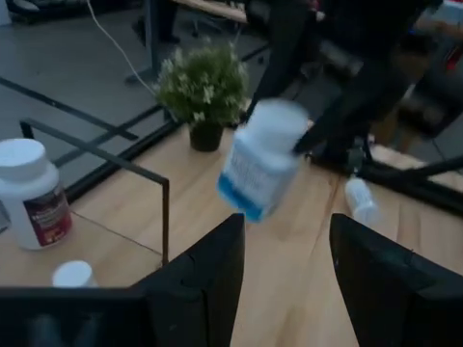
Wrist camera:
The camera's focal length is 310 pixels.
(1) Pushing the white bottle near column 24, row 178 leftward: does that bring it nearer the image centre?
Solution: no
(2) Suppose the cap near column 71, row 276 moved straight down the image without any sideways drift. Would it end up in the right half of the frame?
Solution: no
